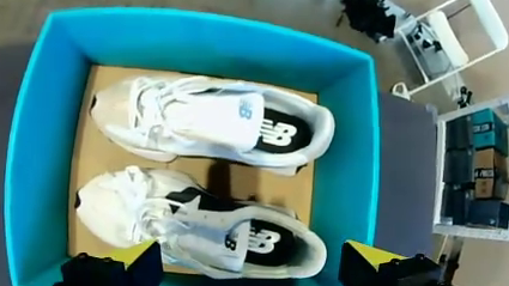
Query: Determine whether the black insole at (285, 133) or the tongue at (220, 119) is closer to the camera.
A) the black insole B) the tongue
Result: B) the tongue
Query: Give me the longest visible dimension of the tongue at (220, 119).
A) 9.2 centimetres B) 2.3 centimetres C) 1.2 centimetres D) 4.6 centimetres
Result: A) 9.2 centimetres
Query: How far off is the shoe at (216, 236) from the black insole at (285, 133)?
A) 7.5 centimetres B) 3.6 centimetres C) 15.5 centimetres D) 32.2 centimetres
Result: C) 15.5 centimetres
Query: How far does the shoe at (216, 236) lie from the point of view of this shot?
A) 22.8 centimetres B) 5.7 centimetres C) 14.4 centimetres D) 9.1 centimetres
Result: A) 22.8 centimetres
